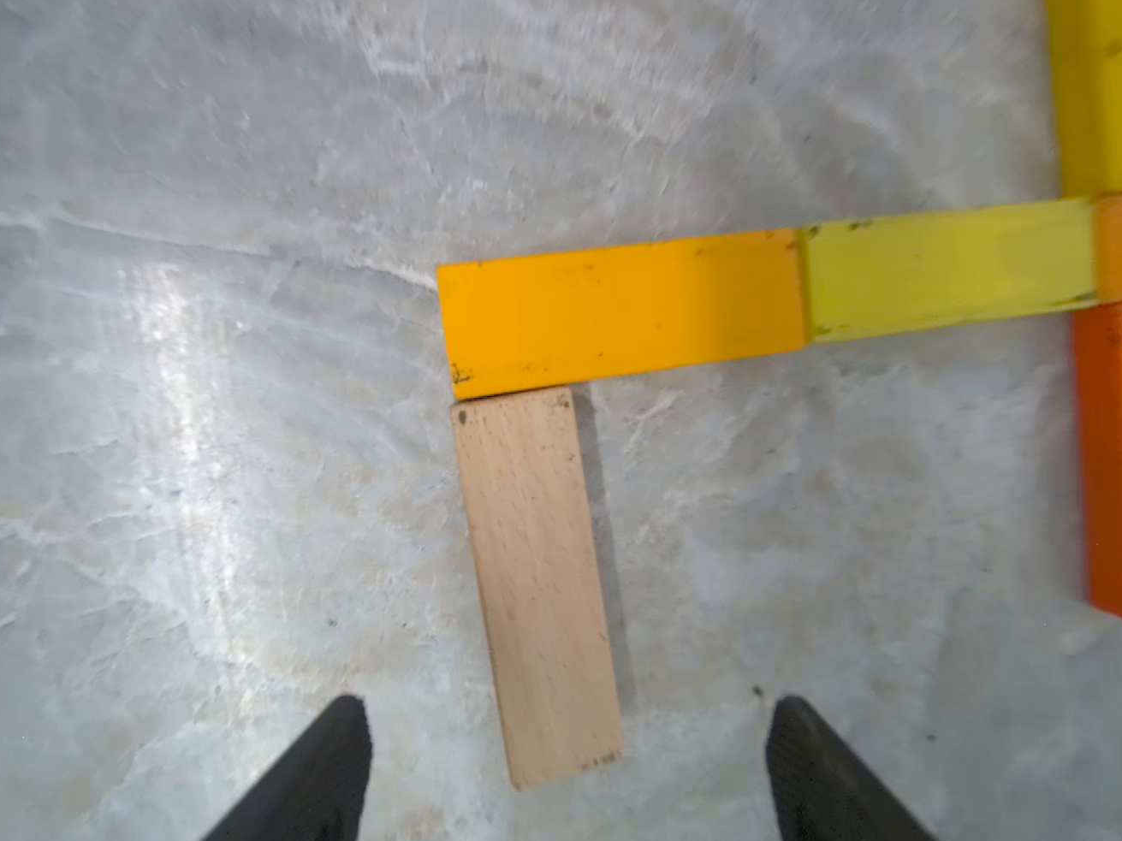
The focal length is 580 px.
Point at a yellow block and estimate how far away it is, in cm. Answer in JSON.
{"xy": [898, 275], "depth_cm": 14.9}
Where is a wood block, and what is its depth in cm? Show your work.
Location: (516, 431)
Edge pixels: (510, 395), (567, 775)
Size in pixels = sqrt((567 - 510)^2 + (775 - 395)^2) = 384 px
Actual size ≈ 8.9 cm
Depth = focal length * actual size / size in pixels = 580 * 8.9 / 384 = 13.4 cm
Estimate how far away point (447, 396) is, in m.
0.145
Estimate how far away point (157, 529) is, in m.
0.134
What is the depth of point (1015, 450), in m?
0.176
